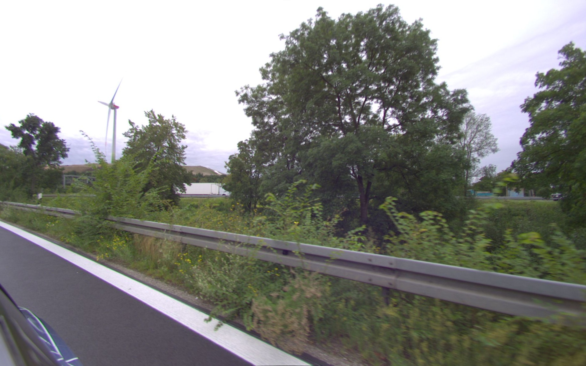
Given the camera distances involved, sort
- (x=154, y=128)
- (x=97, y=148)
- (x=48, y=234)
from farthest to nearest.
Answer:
(x=154, y=128) > (x=48, y=234) > (x=97, y=148)

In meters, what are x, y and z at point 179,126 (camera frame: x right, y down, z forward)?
(-11.12, -5.55, 31.02)

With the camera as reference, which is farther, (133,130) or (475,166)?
(133,130)

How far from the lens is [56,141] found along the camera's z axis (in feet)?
131

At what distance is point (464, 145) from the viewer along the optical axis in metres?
13.8

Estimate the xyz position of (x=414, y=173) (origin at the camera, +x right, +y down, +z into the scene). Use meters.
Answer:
(6.47, -0.44, 15.68)

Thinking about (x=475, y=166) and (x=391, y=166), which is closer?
(x=475, y=166)

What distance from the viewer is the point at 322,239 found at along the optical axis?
4598 centimetres

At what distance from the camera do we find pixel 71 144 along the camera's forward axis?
38.5 metres

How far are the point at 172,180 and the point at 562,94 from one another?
32916 mm

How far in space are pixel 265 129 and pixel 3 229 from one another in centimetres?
1697

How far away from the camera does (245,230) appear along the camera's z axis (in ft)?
166

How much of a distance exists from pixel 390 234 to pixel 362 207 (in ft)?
6.81

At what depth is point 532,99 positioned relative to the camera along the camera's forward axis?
17058mm

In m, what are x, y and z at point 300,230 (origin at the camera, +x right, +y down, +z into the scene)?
(0.65, 2.61, 16.92)

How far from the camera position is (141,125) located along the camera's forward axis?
32723 mm

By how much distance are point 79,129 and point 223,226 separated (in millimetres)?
46323

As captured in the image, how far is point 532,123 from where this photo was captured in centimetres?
1528

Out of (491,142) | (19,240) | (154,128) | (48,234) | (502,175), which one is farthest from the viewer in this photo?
(491,142)

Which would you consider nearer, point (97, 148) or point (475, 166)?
point (97, 148)

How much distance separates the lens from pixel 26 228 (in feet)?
36.7

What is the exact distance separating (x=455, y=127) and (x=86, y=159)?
59.2 feet

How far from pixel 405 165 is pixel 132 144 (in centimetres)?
2628
